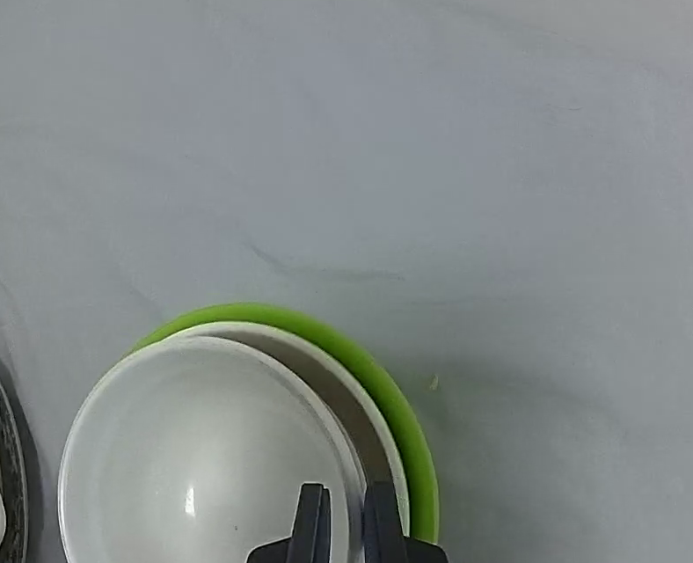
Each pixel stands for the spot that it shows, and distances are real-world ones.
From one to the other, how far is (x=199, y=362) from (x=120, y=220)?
0.605ft

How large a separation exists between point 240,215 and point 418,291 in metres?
0.103

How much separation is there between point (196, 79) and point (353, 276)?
6.92 inches

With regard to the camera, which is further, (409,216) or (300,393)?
(409,216)

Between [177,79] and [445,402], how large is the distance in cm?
26.1

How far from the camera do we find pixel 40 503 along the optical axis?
0.274 meters

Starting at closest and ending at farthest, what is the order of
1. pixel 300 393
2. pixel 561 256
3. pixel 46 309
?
pixel 300 393
pixel 561 256
pixel 46 309

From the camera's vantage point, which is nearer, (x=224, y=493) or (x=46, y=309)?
(x=224, y=493)

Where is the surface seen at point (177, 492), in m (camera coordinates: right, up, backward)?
(-0.059, -0.072, -0.171)

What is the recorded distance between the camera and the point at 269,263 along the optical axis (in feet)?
0.862

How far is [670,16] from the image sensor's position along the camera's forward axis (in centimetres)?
23.5

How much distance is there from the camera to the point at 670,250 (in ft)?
0.669

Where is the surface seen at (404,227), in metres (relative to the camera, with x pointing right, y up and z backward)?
(0.026, 0.025, -0.246)

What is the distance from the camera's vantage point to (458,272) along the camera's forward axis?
0.761 feet

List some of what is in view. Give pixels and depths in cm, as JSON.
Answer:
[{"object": "top white bowl", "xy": [189, 468], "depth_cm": 17.2}]

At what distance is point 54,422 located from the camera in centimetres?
28.4

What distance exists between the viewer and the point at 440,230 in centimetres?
24.0

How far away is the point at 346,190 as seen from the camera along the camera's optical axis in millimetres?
261
